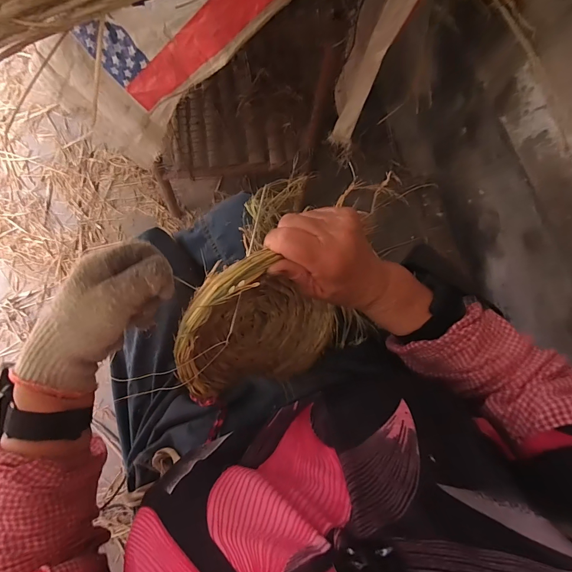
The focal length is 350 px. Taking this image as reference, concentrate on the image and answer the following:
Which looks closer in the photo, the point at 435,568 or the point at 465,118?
the point at 435,568

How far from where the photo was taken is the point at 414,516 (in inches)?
7.65

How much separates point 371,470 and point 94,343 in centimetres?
22.5

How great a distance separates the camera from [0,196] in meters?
0.923

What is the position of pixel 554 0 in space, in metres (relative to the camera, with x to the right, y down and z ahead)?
(0.427, -0.456, 0.670)

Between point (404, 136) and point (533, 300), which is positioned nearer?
point (533, 300)

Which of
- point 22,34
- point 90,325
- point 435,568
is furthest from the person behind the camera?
point 22,34

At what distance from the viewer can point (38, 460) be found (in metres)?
0.233

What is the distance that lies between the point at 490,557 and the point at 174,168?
2.748ft

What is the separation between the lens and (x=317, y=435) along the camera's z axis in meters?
0.272

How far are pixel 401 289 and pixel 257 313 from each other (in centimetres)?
14.4

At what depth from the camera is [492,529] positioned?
18.3cm

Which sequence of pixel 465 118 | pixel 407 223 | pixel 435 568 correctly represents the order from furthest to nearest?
pixel 407 223, pixel 465 118, pixel 435 568

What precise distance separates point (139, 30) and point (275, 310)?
45.0cm

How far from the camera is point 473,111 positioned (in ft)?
2.897

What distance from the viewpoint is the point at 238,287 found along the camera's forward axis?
269 millimetres

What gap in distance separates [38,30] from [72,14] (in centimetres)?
5.0

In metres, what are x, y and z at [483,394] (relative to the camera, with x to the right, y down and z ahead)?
(0.176, 0.101, 0.327)

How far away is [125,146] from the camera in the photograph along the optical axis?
0.672 m

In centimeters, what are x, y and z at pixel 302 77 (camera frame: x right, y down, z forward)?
(3.2, -53.6, 97.5)

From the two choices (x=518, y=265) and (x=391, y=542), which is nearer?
(x=391, y=542)

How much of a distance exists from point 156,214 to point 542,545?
3.203 ft

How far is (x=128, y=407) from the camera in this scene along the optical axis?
1.270 feet
